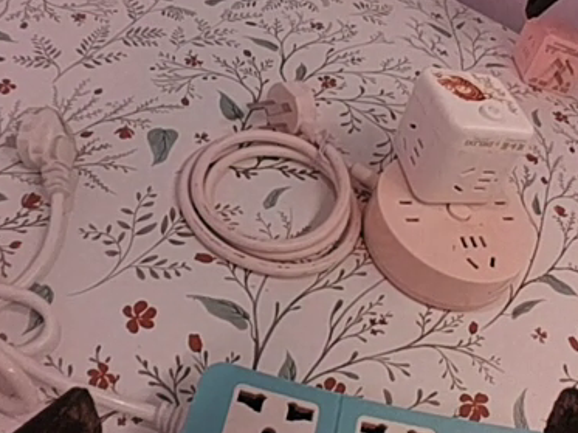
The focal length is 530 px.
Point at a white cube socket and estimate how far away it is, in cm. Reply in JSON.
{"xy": [462, 134], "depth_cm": 26.0}
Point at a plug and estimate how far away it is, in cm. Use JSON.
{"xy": [290, 106], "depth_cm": 33.1}
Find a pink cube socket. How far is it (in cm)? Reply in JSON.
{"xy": [552, 59], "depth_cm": 48.6}
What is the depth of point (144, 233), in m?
0.27
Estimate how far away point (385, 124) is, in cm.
39.1
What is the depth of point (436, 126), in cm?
27.0
